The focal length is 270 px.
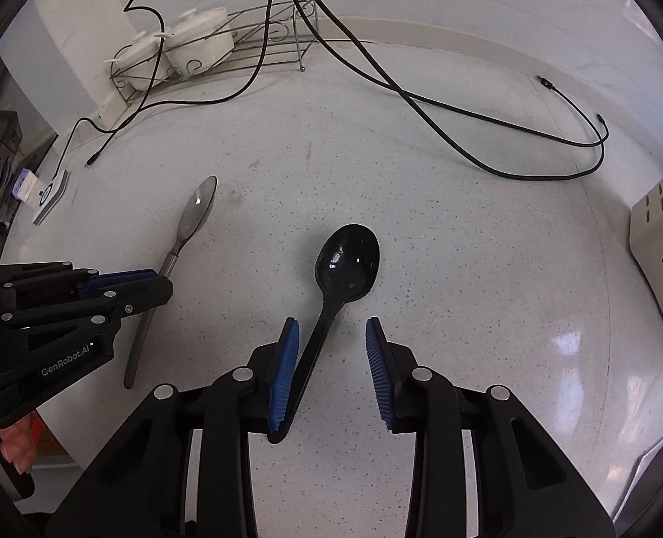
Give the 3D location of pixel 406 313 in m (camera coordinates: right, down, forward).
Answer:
(0.040, 0.024, 0.138)

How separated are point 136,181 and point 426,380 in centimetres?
28.3

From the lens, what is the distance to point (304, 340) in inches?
5.45

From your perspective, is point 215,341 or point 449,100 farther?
point 449,100

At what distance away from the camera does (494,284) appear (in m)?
0.14

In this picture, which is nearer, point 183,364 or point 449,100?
point 183,364

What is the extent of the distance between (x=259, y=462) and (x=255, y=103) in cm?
29.0

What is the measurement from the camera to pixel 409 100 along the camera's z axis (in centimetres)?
14.3

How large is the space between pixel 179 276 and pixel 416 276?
0.15 metres

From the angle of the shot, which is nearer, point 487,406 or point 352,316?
point 487,406

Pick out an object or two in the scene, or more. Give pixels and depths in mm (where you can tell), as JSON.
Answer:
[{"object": "small card", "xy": [52, 195]}, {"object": "grey spoon", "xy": [199, 212], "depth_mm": 174}, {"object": "black spoon", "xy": [348, 260], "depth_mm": 134}]

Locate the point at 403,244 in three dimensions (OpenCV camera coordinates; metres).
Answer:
(0.042, -0.014, 0.152)

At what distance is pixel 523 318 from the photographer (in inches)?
5.05

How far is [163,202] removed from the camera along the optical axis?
18.4cm

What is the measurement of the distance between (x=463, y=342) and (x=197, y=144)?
10.32 inches

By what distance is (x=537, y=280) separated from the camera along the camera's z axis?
0.441ft

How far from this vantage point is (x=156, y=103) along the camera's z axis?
0.775 feet

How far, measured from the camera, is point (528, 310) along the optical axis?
129 mm
